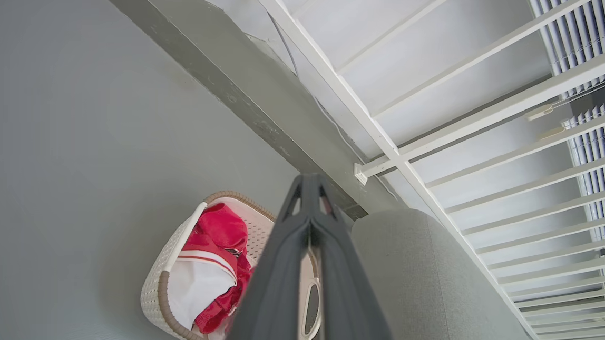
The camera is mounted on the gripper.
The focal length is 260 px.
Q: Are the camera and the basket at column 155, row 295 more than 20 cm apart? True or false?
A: true
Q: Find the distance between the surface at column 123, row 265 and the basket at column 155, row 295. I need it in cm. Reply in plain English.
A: distance from the surface at column 123, row 265 to the basket at column 155, row 295 is roughly 12.7 cm
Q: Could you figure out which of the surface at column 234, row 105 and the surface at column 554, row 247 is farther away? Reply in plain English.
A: Looking at the surface at column 234, row 105 and the surface at column 554, row 247, the one further back is the surface at column 554, row 247.
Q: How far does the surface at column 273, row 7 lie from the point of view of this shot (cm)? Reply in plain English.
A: The picture puts the surface at column 273, row 7 at a depth of 65.0 cm.
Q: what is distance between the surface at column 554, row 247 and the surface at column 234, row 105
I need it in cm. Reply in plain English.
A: The direct distance between the surface at column 554, row 247 and the surface at column 234, row 105 works out to 147.4 cm.
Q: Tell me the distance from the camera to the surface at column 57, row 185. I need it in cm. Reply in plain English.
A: The surface at column 57, row 185 sits 37.5 cm from the camera.
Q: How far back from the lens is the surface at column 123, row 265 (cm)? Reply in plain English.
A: The surface at column 123, row 265 is at a depth of 40.3 cm.
